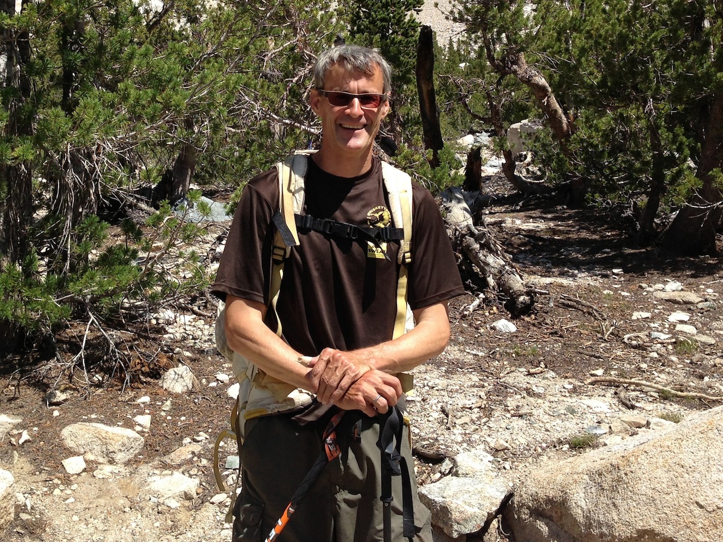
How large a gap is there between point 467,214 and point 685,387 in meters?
2.98

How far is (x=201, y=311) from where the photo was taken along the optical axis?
21.3 feet

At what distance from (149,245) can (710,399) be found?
157 inches

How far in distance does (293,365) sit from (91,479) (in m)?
2.66

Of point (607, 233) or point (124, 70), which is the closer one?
point (124, 70)

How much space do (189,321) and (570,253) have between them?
557cm

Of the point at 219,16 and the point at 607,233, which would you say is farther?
the point at 607,233

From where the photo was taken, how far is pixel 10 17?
14.7 ft

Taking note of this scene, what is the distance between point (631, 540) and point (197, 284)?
3.45 m

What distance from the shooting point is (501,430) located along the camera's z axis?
465cm

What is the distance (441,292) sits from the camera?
220 cm

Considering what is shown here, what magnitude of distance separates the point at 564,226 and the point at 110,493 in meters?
9.18

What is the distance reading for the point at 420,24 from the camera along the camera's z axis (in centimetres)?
1190

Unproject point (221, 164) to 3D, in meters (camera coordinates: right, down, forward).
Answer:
(-1.41, -1.07, 7.31)

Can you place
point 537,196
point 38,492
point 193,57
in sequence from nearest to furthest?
point 38,492 → point 193,57 → point 537,196

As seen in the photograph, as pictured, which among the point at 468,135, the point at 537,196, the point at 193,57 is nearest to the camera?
the point at 193,57

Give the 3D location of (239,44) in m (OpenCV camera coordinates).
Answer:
(-0.99, -1.85, 5.94)

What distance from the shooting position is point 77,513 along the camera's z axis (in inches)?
149

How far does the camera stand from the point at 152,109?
4.44m

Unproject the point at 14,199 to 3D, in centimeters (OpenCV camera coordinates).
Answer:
(-232, -48, 488)

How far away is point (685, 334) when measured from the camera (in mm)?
6482

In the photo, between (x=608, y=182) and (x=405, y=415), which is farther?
(x=608, y=182)

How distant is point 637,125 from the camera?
952 cm
